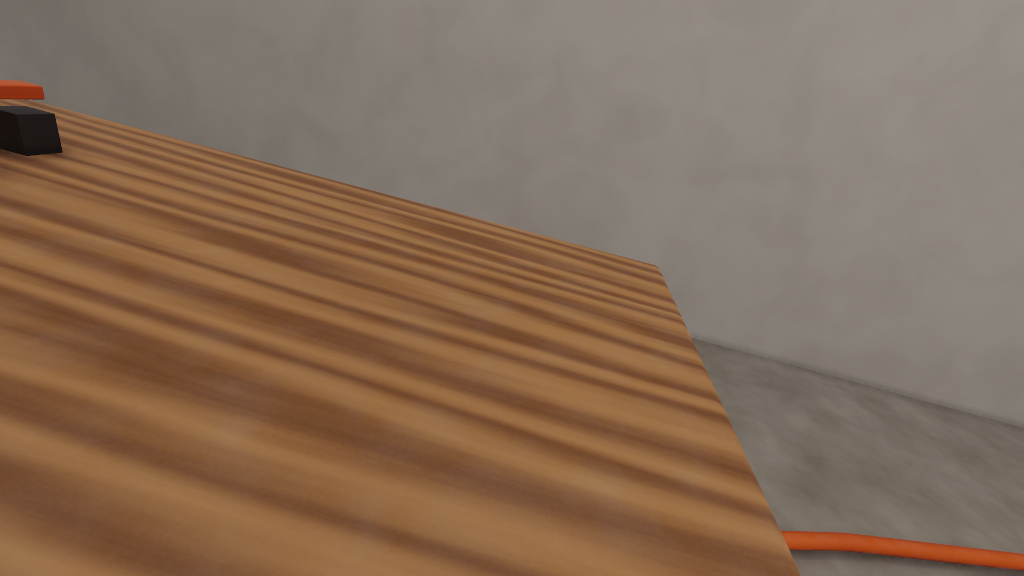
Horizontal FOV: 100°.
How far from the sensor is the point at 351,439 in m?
0.226

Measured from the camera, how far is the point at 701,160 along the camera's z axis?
6.738 feet

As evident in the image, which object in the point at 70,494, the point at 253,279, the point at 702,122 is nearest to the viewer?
the point at 70,494

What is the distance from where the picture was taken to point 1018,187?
1.906 meters

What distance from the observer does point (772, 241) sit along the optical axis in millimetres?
2151

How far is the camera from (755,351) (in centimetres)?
239.5

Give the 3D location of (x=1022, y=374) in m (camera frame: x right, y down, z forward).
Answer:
(2.638, 0.447, 2.226)

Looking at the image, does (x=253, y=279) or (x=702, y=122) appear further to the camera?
(x=702, y=122)

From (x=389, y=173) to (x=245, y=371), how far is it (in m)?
2.214

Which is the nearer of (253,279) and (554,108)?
(253,279)

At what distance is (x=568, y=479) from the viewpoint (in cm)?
23.4

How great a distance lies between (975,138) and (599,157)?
1591 millimetres

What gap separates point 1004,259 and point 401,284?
292.2cm

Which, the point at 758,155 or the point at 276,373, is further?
the point at 758,155

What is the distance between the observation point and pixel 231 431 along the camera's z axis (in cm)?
21.4

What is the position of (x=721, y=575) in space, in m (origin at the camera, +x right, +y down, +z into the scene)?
(0.099, 0.136, 0.204)

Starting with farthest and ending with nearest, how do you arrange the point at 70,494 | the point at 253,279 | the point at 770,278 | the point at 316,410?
the point at 770,278, the point at 253,279, the point at 316,410, the point at 70,494

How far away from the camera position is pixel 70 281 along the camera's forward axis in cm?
29.1

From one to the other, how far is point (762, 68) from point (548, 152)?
38.88 inches

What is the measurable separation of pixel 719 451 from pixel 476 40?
2.143 metres

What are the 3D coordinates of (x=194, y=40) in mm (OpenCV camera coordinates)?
(-1610, -1255, 2184)

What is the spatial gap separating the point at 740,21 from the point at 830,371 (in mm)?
1858

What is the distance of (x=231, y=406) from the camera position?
0.228 metres
